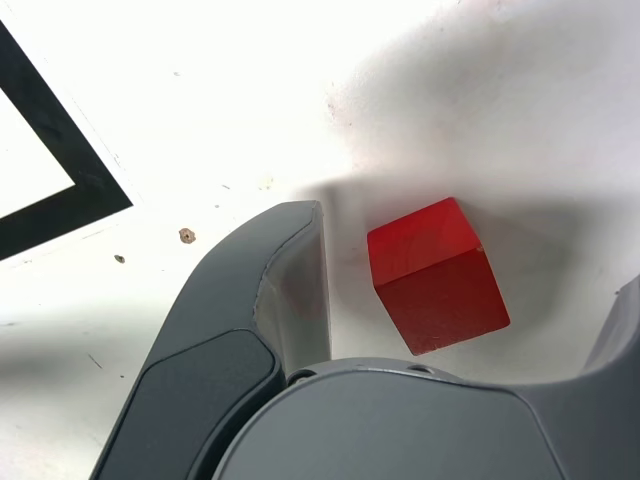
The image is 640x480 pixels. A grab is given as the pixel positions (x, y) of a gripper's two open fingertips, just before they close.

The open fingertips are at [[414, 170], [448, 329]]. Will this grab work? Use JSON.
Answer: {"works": true}

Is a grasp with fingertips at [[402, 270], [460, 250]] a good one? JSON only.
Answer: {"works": false, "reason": "too_narrow"}

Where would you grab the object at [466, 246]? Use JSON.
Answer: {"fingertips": [[366, 286], [502, 232]]}

